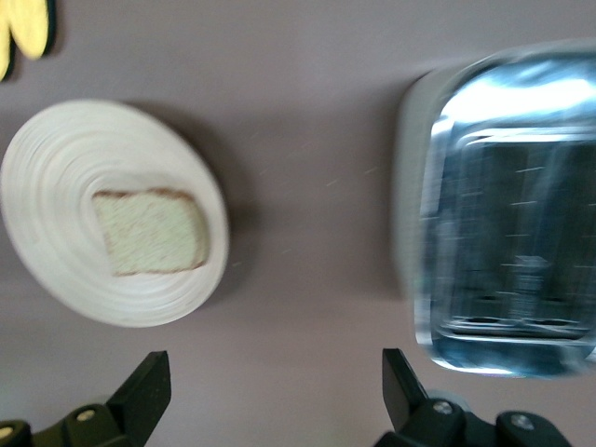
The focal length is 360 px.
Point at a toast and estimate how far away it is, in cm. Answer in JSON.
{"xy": [154, 234], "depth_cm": 47.7}
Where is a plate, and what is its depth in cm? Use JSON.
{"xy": [56, 262], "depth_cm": 51.3}
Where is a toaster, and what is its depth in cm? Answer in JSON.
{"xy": [507, 214], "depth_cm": 25.9}
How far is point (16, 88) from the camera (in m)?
0.45
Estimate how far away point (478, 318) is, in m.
0.29
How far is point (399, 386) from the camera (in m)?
0.12
